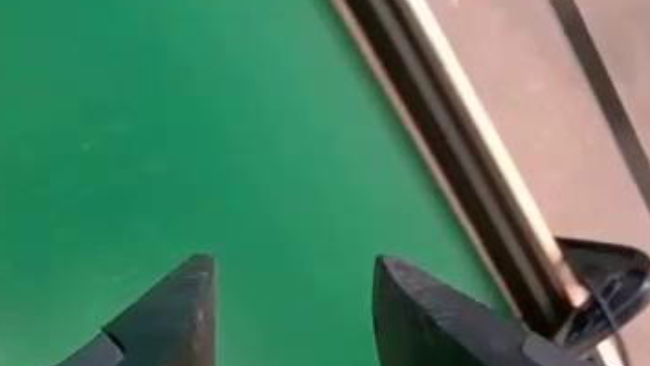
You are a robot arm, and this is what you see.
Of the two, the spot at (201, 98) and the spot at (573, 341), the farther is the spot at (573, 341).
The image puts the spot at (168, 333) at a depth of 7 cm.
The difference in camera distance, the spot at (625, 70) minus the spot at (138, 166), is 136 cm.
